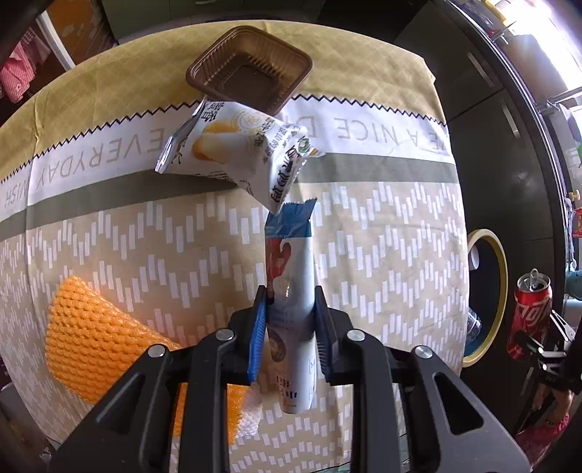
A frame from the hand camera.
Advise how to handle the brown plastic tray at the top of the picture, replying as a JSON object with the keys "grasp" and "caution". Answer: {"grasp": "pinch one of the side walls near the rim", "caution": "use light force, as the thin plastic may bend or crack"}
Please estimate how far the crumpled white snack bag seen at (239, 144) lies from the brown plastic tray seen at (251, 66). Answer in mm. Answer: about 97 millimetres
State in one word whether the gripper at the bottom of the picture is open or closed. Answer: Closed
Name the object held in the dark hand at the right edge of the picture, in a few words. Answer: a red drink can
